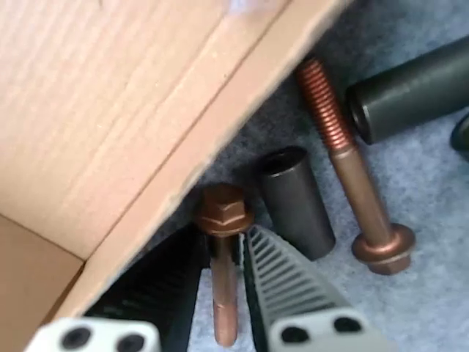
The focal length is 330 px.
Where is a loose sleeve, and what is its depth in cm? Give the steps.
Position in the image: (293, 202)
Endpoints: (268, 214), (321, 196)
Size in pixels = √((321 − 268)² + (214 − 196)²) = 56 px
True size ≈ 1.7 cm
Depth = focal length × true size / size in pixels = 330 × 1.7 / 56 = 10.0 cm
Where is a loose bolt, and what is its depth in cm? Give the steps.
Position in the image: (352, 168)
Endpoints: (307, 104), (399, 271)
Size in pixels = √((399 − 307)² + (271 − 104)²) = 191 px
True size ≈ 6.3 cm
Depth = focal length × true size / size in pixels = 330 × 6.3 / 191 = 10.9 cm
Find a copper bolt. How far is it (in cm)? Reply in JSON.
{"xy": [223, 213], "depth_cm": 10.4}
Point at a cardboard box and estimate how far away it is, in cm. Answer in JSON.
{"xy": [220, 139], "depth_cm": 5.4}
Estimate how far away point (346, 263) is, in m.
0.129
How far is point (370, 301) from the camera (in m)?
0.136
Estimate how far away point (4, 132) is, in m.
0.108
